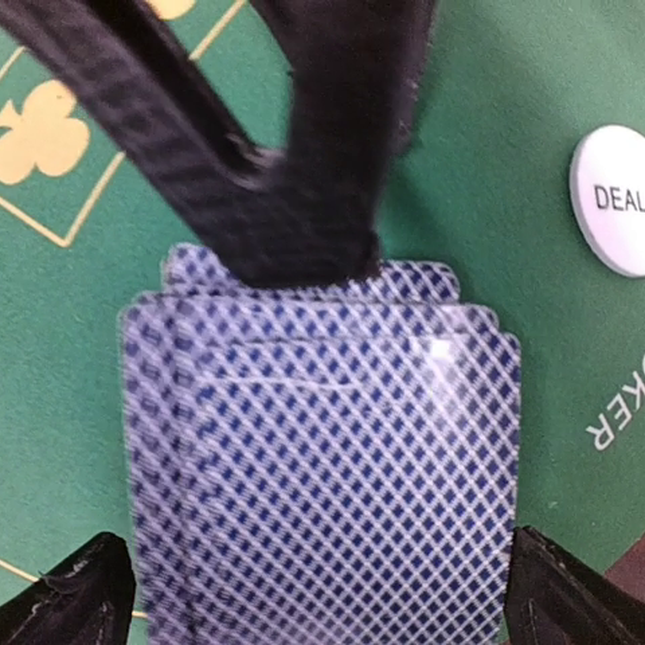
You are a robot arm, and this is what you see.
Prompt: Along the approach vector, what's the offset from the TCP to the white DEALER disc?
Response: around 5.2cm

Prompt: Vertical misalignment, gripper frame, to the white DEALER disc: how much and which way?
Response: up: 7.4cm

